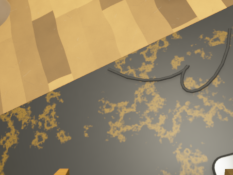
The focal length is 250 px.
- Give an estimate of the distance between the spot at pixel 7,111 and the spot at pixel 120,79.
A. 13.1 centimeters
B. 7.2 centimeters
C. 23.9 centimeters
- A.
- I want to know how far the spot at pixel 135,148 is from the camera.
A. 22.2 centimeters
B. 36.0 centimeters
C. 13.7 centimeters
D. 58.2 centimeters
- A.
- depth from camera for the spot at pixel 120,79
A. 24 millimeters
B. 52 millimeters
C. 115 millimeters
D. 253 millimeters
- D.
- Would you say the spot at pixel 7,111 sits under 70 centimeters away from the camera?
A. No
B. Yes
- B.
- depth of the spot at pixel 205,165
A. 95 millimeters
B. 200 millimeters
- B.
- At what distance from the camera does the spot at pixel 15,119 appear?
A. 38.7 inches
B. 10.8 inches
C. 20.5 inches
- B.
